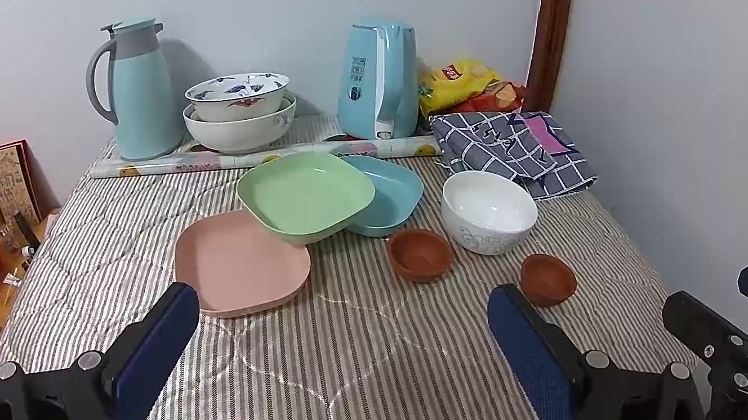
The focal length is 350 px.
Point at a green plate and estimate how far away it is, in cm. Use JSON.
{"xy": [306, 196], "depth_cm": 42.6}
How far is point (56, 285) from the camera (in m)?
0.31
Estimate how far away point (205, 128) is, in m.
0.49
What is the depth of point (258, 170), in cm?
42.8
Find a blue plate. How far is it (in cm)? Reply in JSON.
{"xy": [390, 193], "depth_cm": 48.3}
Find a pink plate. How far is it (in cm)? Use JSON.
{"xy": [243, 269], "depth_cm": 36.5}
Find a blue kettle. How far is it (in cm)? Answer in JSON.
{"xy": [381, 81], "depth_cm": 53.7}
